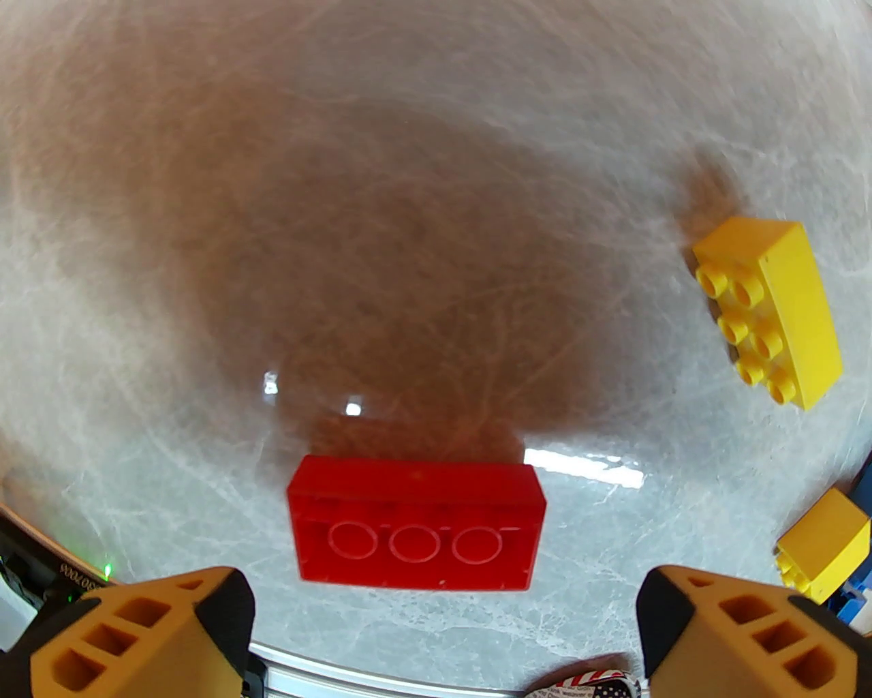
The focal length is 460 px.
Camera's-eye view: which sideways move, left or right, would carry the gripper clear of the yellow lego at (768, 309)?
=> left
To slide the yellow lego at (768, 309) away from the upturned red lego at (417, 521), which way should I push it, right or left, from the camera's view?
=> right
